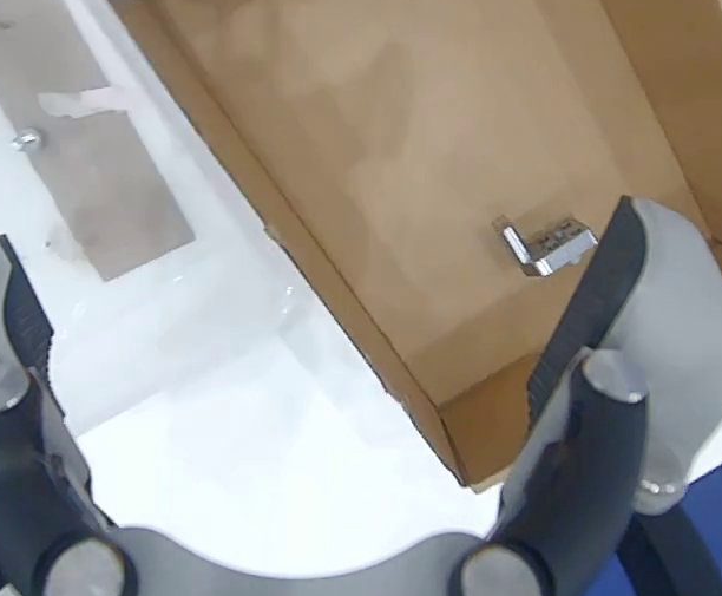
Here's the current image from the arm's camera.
The camera's distance to the brown card strip at (103,187) comes out to 11.6 inches.
Measured from the camera, the small metal bracket at (543,246) is 13.2 inches away.
The distance from the brown card strip at (103,187) to the surface at (254,270) is 3.9 inches.
The surface at (254,270) sits 13.0 inches from the camera.
